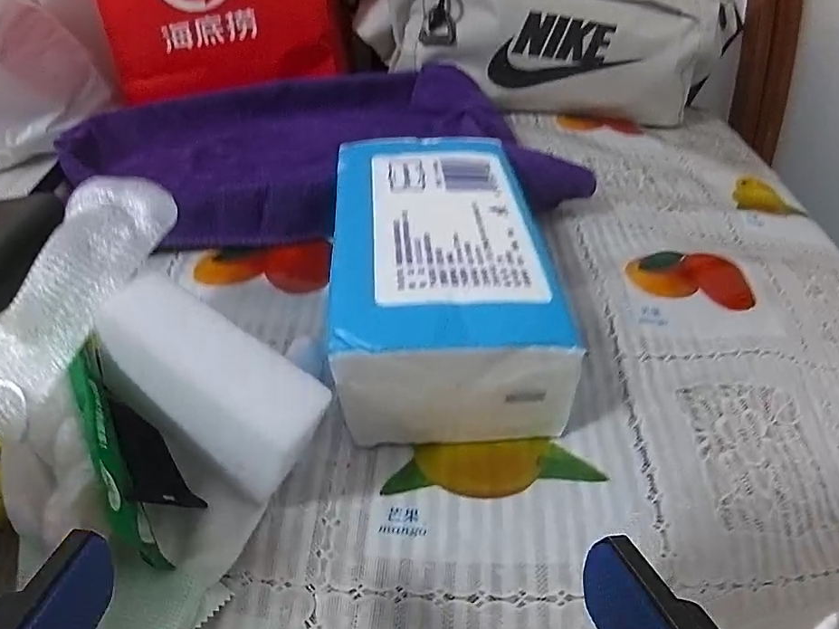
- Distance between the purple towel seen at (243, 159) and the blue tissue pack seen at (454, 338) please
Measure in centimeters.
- 30.2 centimeters
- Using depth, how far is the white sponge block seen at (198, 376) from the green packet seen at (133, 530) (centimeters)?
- 5.8 centimeters
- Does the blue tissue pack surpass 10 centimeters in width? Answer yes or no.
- No
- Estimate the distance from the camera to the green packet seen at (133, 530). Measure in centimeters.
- 17.5 centimeters
